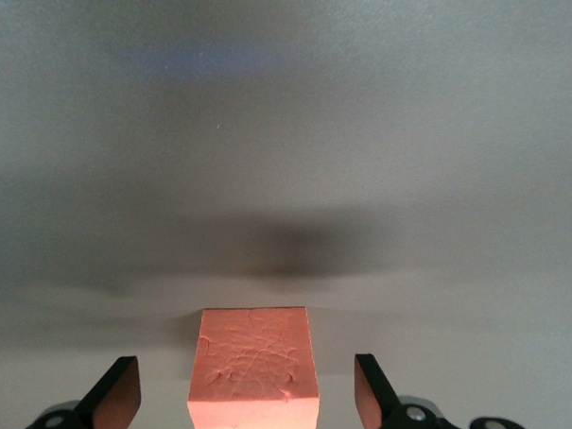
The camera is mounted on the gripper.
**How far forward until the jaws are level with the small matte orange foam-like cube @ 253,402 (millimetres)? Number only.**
6

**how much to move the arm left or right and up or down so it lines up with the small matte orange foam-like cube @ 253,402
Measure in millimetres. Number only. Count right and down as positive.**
2, 24

